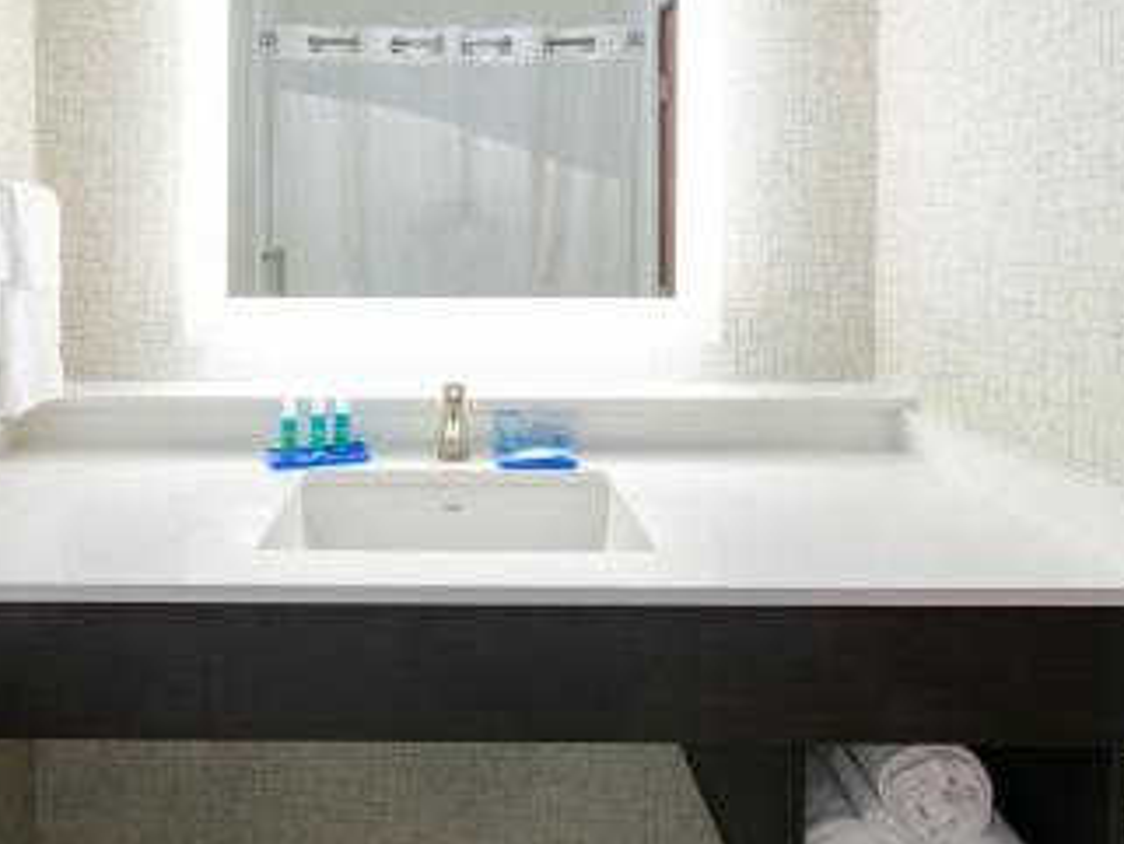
By my estimate, the rolled white towel at <929, 796> is 148 cm from the camera.
By my estimate, the surface at <740, 663> is 144 cm from the camera.
By my estimate, the backlit mirror frame at <446, 313> is 220 cm from the camera.
